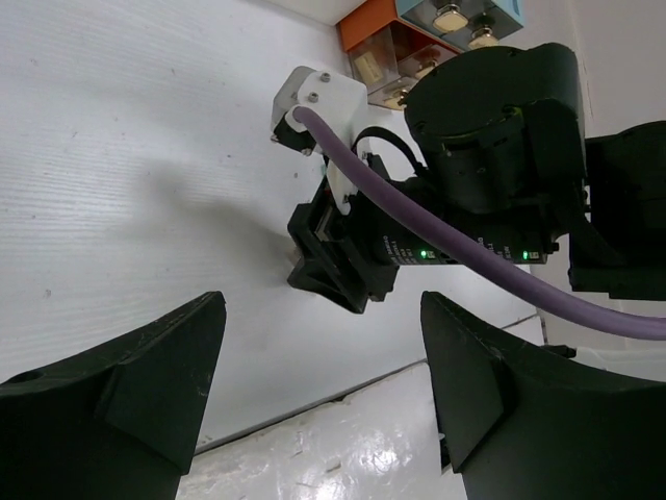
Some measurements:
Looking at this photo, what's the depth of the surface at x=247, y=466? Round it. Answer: 30 centimeters
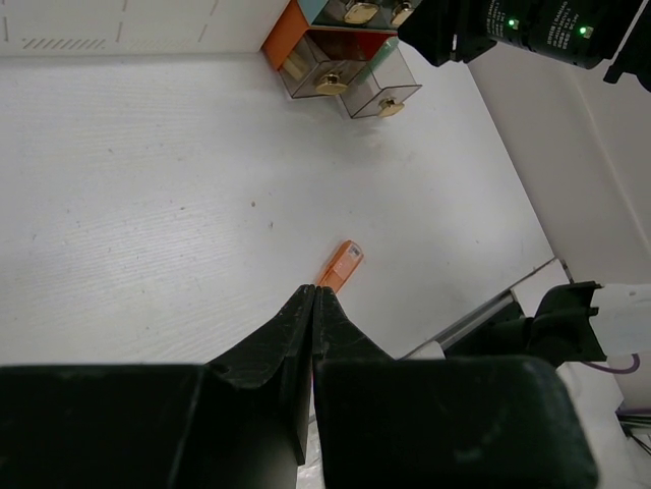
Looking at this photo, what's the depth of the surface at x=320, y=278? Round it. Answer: 41 centimeters
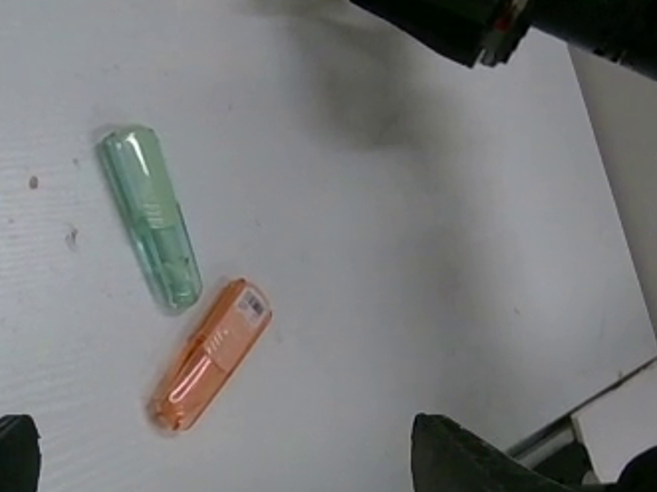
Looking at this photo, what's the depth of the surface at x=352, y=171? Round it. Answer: 48 centimeters
